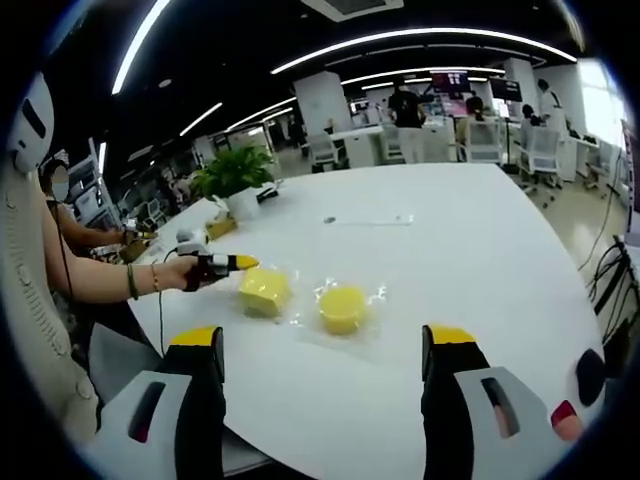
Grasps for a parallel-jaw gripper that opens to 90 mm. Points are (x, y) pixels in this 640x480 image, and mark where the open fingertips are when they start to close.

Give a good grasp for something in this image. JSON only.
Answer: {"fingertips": [[318, 319], [369, 303]]}

